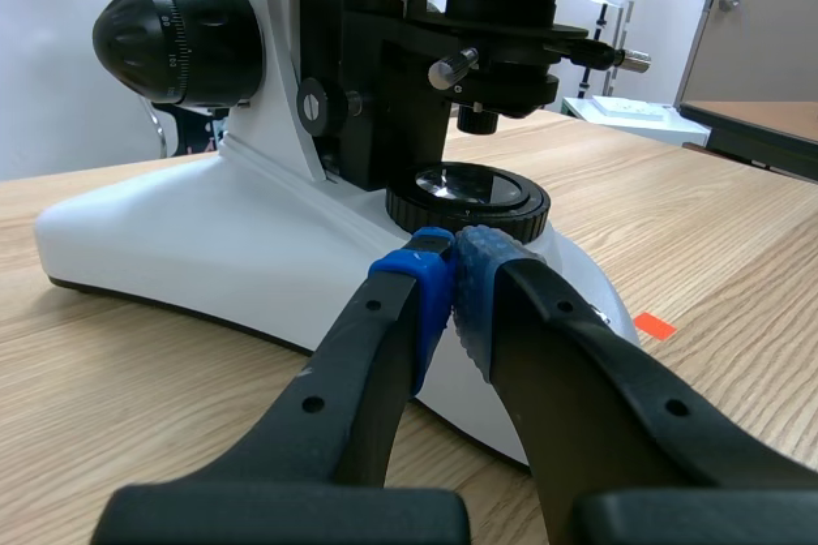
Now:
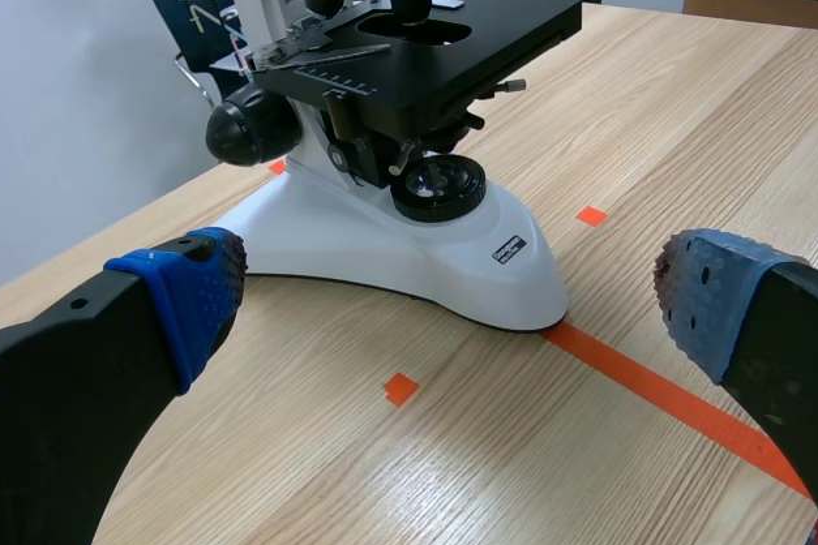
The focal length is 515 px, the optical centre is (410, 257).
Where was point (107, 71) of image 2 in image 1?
[58, 80]
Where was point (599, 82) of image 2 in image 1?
[630, 188]
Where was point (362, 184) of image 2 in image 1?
[335, 181]
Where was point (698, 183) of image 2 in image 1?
[791, 314]
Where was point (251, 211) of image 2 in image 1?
[138, 189]
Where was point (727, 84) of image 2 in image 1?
[781, 220]
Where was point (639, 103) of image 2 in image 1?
[683, 216]
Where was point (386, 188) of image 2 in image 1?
[378, 190]
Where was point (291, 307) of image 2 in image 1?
[155, 359]
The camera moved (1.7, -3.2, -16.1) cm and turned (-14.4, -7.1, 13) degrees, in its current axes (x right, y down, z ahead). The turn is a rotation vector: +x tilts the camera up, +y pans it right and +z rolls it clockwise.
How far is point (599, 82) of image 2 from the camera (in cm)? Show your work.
Match in image 1: (630, 188)
Lens distortion: small
Without the rotation = (630, 188) rotated by (14.4, 7.1, -13) degrees = (692, -25)
Disparity in y = -25 - 82 = -107 px
Pixels from centre = -25 - 257 = -282 px
Depth = (focal length × move down - pixels from centre × move ahead) / disparity = (515 × (-3.2) - (-282) × (-16.1)) / (-107) = (-1648 - 4540.2) / (-107) = -6188.2 / (-107) = 57.8 cm
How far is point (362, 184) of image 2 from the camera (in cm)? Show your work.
Match in image 1: (335, 181)
Lens distortion: small
Without the rotation = (335, 181) rotated by (14.4, 7.1, -13) degrees = (365, 57)
Disparity in y = 57 - 184 = -127 px
Pixels from centre = 57 - 257 = -200 px
Depth = (focal length × move down - pixels from centre × move ahead) / disparity = (515 × (-3.2) - (-200) × (-16.1)) / (-127) = (-1648 - 3220) / (-127) = -4868 / (-127) = 38.3 cm
